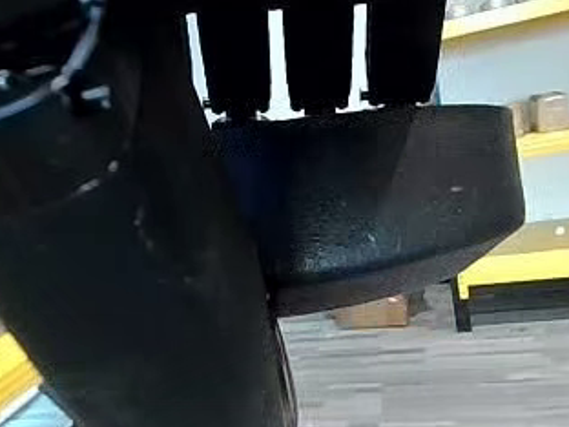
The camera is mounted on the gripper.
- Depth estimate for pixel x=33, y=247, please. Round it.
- Pixel x=33, y=247 sits about 6 cm away.
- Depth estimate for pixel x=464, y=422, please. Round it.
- Pixel x=464, y=422 sits about 140 cm away.
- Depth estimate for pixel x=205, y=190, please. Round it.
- Pixel x=205, y=190 sits about 6 cm away.
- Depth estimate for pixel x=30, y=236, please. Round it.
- Pixel x=30, y=236 sits about 5 cm away.
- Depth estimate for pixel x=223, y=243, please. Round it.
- Pixel x=223, y=243 sits about 7 cm away.
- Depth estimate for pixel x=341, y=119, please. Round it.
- Pixel x=341, y=119 sits about 9 cm away.
